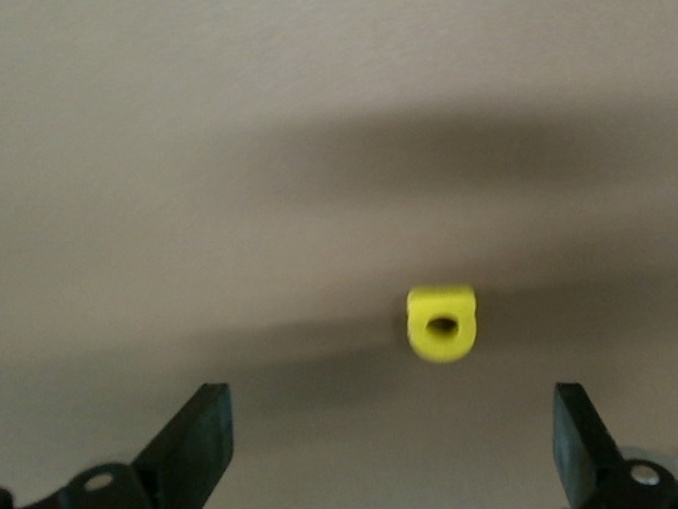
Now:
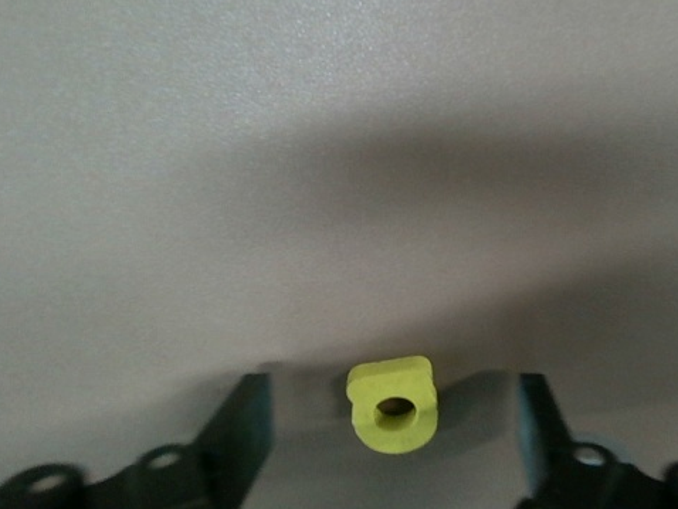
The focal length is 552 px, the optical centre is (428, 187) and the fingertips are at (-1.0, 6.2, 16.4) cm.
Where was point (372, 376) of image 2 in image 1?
[429, 298]
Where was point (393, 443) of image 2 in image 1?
[439, 353]
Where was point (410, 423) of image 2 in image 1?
[454, 337]
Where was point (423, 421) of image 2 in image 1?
[464, 336]
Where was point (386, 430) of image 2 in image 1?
[434, 341]
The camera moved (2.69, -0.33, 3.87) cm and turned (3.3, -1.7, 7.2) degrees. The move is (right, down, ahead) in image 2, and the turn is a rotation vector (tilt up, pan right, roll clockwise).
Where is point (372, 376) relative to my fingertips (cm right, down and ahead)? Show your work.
Match in image 1: (429, 298)
Lens distortion: small
With the camera's turn undone = (429, 298) rotated by (-3.3, 1.7, -7.2) degrees = (462, 329)
Shift in x = 462 - 372 = 90 px
Pixels from centre = 462 - 428 = 34 px
Depth = (focal length * move right - pixels from centre * move ahead) / shift = (552 * 2.69 - 34 * 3.87) / 90 = (1484.88 - 131.58) / 90 = 1353.3 / 90 = 15.0 cm
Right of the camera = (x - centre x) * depth / focal length = (372 - 428) * 15.0 / 552 = -1.5 cm
Down from the camera = (y - centre y) * depth / focal length = (376 - 187) * 15.0 / 552 = 5.1 cm
Offset = (right, down, depth) - fingertips = (-1.5, 5.1, 15.0) - (-1.0, 6.2, 16.4) = (-0.5, -1.1, -1.4) cm
Would closing now pinch that exact spot? maybe
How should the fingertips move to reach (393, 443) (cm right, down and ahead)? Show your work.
Match in image 1: (439, 353)
Lens distortion: small
With the camera's turn undone = (439, 353) rotated by (-3.3, 1.7, -7.2) degrees = (479, 385)
Shift in x = 479 - 393 = 86 px
Pixels from centre = 479 - 428 = 51 px
Depth = (focal length * move right - pixels from centre * move ahead) / shift = (552 * 2.69 - 51 * 3.87) / 86 = (1484.88 - 197.37) / 86 = 1287.51 / 86 = 15.0 cm
Right of the camera = (x - centre x) * depth / focal length = (393 - 428) * 15.0 / 552 = -1.0 cm
Down from the camera = (y - centre y) * depth / focal length = (443 - 187) * 15.0 / 552 = 7.0 cm
Offset = (right, down, depth) - fingertips = (-1.0, 7.0, 15.0) - (-1.0, 6.2, 16.4) = (0.0, 0.8, -1.4) cm
Would closing now pinch that exact spot? yes
